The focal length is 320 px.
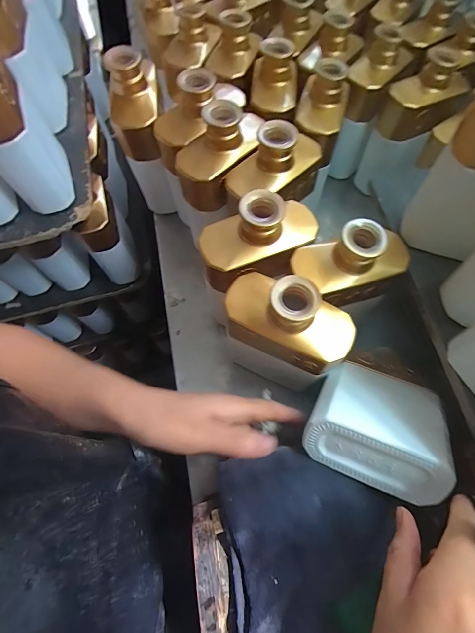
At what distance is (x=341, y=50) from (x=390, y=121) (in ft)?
0.34

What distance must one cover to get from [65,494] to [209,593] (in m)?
0.13

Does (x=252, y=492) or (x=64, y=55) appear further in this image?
(x=64, y=55)

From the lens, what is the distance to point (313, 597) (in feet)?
0.68

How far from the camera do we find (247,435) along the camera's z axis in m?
0.23

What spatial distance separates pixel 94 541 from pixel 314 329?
213 millimetres

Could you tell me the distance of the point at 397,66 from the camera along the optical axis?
16.15 inches

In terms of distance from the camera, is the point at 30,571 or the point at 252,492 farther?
the point at 252,492

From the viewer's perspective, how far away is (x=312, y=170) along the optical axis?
352mm

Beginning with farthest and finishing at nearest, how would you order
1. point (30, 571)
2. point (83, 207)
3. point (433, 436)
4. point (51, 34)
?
point (51, 34)
point (83, 207)
point (433, 436)
point (30, 571)

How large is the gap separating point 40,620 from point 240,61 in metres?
0.54

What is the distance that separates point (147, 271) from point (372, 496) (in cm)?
50.5

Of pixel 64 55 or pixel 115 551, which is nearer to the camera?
pixel 115 551

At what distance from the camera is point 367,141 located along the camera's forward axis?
0.46 m

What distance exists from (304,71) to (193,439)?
0.45 meters

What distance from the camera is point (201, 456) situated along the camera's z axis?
0.34 meters

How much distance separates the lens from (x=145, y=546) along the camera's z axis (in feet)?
0.77

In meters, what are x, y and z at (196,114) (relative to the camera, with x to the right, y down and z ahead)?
(-0.040, -0.207, 0.360)

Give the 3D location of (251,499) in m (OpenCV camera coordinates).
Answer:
(0.012, 0.143, 0.238)

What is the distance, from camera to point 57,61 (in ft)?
1.71

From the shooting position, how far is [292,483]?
241 mm

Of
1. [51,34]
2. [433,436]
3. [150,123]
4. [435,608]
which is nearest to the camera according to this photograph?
[435,608]

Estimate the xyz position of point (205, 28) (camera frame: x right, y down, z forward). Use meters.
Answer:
(-0.033, -0.330, 0.409)
